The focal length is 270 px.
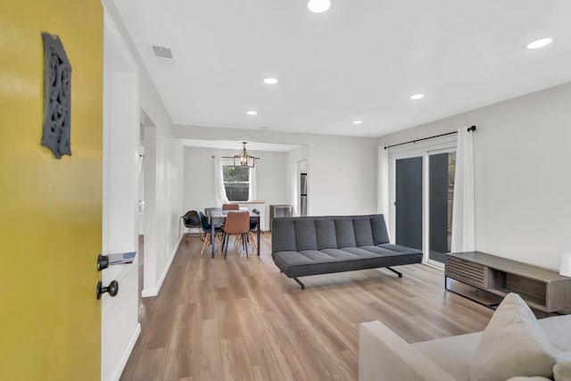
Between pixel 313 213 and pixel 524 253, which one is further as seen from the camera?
pixel 313 213

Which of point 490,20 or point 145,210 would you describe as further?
point 145,210

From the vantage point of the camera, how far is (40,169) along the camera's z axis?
0.71 meters

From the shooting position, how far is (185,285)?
352 centimetres

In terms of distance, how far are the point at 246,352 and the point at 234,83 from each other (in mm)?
2567

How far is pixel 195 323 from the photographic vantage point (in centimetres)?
255

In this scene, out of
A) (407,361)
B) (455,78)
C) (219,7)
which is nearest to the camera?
(407,361)

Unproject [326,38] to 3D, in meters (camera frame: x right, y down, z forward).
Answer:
(0.31, -1.14, 2.00)

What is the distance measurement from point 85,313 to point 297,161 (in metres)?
6.66

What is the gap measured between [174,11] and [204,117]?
2.64m

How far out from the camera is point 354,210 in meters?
5.76

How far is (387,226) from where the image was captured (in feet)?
18.2

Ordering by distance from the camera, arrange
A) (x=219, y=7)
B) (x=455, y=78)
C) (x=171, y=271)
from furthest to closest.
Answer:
(x=171, y=271) → (x=455, y=78) → (x=219, y=7)

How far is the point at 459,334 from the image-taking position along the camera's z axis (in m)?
2.39

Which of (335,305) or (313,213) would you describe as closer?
(335,305)

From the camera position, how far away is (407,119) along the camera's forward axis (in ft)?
14.2

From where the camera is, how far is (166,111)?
12.7ft

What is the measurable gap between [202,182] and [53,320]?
7.02 metres

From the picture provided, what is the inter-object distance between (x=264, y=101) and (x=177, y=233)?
154 inches

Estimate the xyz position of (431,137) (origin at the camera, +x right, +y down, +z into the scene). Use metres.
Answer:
(2.41, -0.87, 4.41)

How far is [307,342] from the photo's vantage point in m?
2.25

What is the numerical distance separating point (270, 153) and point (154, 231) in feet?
17.7

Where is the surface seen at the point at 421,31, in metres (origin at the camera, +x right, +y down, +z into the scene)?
(0.97, -1.13, 1.91)
